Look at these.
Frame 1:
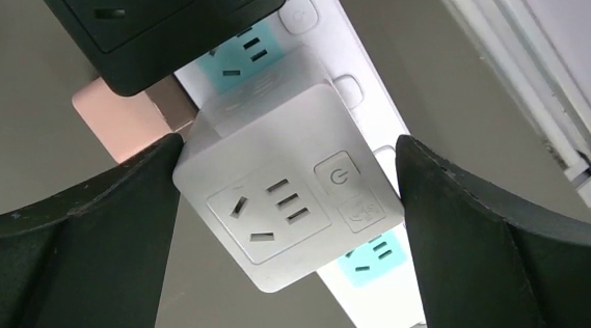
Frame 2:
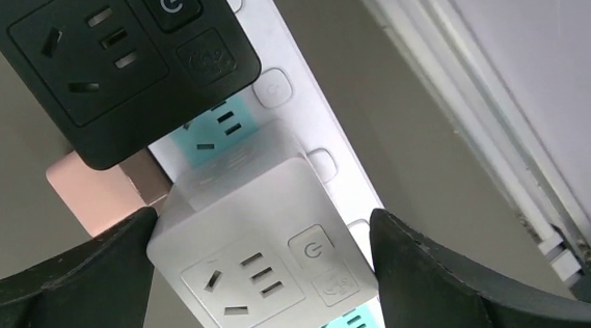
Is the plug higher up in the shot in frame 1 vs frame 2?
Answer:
Yes.
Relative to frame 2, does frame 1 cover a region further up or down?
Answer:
Down.
